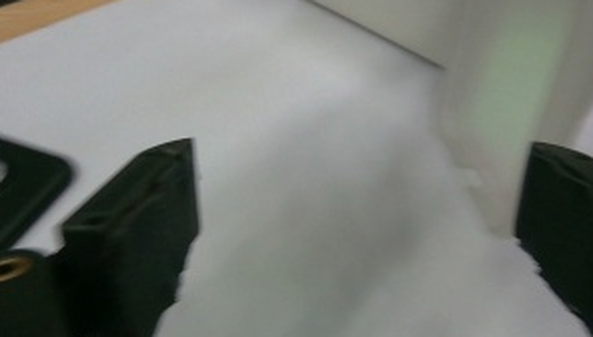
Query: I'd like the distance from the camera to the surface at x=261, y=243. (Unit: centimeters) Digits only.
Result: 23.2
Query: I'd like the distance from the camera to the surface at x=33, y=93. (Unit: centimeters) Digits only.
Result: 30.7
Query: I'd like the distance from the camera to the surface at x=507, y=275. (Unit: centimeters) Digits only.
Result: 22.1
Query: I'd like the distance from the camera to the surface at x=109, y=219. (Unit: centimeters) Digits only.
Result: 6.9
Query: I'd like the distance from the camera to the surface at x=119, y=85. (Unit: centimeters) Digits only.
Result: 31.4
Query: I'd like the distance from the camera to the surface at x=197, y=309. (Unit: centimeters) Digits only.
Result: 20.9
